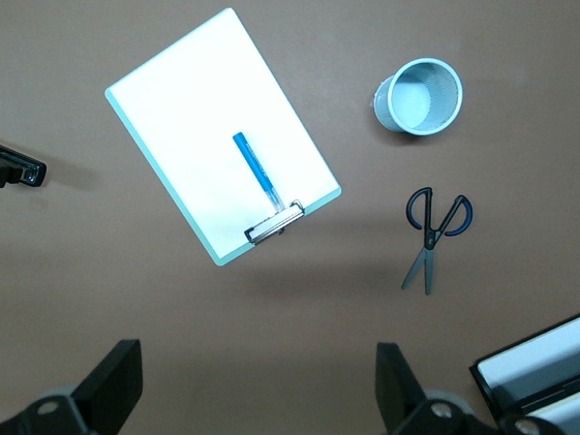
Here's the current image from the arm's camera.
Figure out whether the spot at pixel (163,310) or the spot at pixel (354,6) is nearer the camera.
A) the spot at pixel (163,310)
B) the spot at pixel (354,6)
B

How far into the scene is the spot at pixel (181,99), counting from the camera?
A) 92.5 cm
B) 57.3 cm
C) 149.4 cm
B

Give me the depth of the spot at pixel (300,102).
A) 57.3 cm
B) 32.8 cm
A

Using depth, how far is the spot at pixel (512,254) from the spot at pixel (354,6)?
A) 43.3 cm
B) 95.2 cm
A

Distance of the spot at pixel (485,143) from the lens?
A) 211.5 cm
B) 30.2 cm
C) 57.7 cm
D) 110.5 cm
C

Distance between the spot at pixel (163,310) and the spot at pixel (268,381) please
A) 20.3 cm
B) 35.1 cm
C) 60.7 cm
A

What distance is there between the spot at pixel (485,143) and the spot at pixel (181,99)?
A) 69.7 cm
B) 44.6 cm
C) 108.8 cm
B

